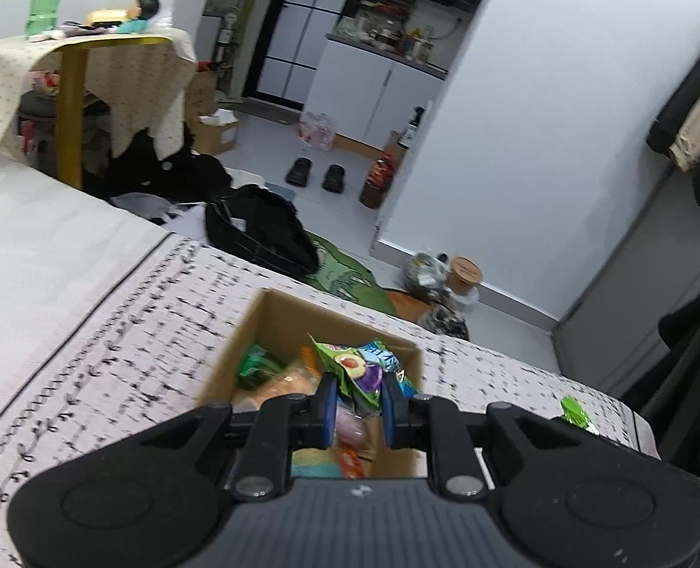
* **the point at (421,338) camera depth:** 464 mm
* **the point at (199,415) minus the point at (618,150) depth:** -921 mm
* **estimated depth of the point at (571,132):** 1034 mm
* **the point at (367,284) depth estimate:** 1331 mm
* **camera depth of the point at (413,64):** 2035 mm
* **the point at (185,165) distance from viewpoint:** 1259 mm
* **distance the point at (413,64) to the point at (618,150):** 1517 mm
